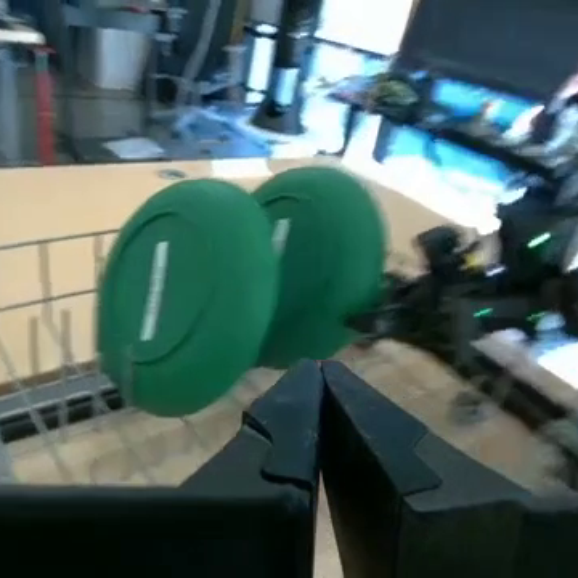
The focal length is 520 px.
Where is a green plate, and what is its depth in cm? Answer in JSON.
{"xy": [190, 273], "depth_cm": 47.6}
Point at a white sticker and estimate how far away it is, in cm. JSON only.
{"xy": [150, 318], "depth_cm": 49.5}
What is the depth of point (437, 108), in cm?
240.9
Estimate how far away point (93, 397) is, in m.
0.589
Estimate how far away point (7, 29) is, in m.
2.546
